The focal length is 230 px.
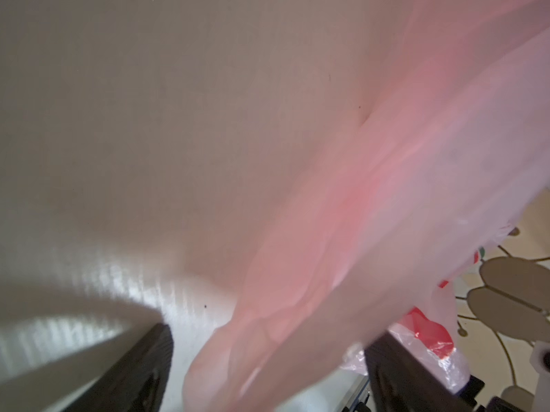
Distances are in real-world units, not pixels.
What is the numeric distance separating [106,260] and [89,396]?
37mm

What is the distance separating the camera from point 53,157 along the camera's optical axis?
0.195 ft

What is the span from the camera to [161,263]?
9.5 cm

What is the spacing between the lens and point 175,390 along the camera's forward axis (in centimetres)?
11.9

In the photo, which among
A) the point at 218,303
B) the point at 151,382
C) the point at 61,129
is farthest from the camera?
the point at 218,303

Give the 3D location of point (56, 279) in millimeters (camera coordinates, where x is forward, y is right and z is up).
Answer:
(70, -70, -22)

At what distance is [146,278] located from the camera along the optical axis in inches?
3.65

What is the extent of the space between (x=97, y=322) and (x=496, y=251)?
0.68m

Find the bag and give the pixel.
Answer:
[404,179]

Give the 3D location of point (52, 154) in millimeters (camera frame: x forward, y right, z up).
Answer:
(59, -60, 13)

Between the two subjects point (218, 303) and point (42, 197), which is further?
point (218, 303)

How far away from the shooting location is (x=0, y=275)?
60mm

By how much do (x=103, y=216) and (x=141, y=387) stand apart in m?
0.05

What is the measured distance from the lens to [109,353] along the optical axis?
9.0 cm

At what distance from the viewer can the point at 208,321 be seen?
0.416ft

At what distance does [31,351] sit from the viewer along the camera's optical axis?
0.231 feet

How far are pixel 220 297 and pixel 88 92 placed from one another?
105 mm

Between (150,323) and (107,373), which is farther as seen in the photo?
(150,323)
